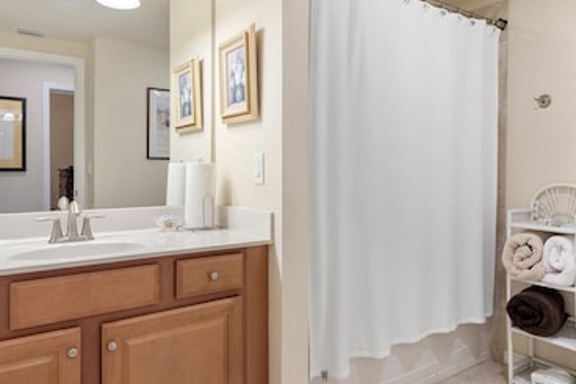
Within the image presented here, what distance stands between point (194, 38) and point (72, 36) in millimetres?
519

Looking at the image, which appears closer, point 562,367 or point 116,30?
point 116,30

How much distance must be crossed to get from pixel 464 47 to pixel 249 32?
127 cm

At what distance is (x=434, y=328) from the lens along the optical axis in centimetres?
231

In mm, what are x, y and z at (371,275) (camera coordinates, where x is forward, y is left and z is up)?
(2038, -391, -378)

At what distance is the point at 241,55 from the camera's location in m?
1.84

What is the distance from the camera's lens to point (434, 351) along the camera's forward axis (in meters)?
2.44

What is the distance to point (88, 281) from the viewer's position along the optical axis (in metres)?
1.39

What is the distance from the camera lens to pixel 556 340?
7.13 feet

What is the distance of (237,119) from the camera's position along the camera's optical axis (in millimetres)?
1912

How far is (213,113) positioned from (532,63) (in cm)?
183

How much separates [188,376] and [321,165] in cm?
94

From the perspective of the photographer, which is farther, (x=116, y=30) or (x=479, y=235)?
(x=479, y=235)

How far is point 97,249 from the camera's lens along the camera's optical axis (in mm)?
1691

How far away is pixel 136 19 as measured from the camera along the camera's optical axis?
201 centimetres

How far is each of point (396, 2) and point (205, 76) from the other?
3.22 feet

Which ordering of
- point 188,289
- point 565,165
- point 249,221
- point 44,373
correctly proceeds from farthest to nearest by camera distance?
point 565,165 → point 249,221 → point 188,289 → point 44,373

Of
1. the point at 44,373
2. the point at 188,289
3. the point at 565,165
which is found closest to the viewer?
the point at 44,373

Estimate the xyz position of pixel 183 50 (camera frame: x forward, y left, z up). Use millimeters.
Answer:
(2099, 492, 676)

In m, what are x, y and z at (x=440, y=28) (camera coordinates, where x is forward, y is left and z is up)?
(2.23, -0.80, 0.85)

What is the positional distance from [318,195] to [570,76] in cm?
158

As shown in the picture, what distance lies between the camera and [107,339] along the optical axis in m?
1.42

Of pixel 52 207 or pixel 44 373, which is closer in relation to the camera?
pixel 44 373
